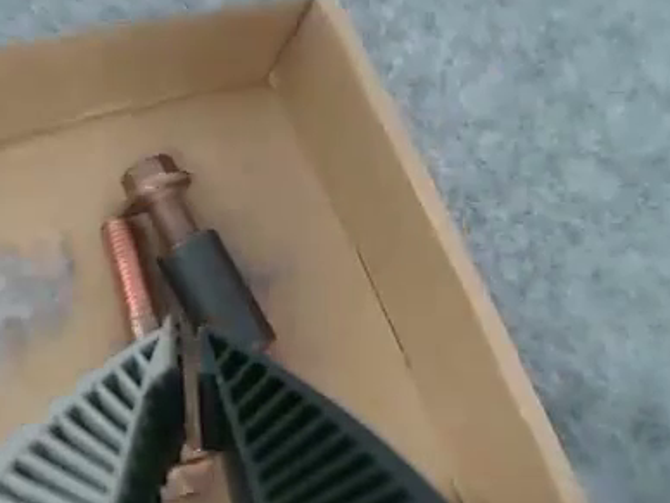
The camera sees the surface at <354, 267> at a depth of 207 mm.
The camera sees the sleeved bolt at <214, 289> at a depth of 170 mm.
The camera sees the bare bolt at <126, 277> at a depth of 176 mm.
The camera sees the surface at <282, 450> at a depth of 92 mm.
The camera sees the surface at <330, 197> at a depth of 208 mm.
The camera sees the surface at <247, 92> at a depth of 208 mm.
